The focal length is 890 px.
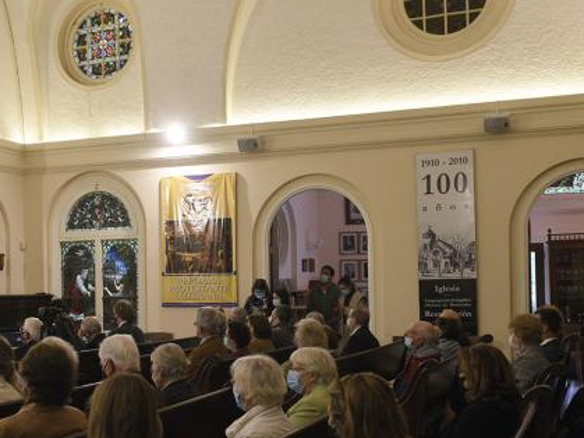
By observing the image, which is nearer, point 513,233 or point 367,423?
point 367,423

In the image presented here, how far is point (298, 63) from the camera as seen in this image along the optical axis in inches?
536

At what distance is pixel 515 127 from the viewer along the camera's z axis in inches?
491

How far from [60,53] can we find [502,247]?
784cm

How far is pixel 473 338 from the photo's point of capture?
10476 mm

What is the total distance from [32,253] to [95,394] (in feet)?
40.7

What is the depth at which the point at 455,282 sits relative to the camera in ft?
41.3

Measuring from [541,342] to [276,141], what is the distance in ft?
23.8

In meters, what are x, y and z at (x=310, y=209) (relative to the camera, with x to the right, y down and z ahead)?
(0.40, -0.20, 21.18)

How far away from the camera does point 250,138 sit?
13.4 m

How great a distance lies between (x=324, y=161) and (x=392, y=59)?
68.9 inches

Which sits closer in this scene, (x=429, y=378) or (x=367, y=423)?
(x=367, y=423)

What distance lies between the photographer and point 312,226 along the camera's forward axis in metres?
21.1

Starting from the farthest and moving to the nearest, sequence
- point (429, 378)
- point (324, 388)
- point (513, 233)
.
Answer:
point (513, 233), point (429, 378), point (324, 388)

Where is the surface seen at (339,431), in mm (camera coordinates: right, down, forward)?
(140, 638, 2667)

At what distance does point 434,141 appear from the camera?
42.1ft

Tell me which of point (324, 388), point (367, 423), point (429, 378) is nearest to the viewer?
point (367, 423)

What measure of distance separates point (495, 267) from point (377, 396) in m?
10.2

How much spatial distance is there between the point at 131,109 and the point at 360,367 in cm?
819

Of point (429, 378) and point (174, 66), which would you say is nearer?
point (429, 378)

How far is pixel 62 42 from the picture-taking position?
14837 mm

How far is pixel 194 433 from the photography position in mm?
4855

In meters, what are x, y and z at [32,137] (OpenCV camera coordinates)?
(-4.42, -1.40, 14.84)
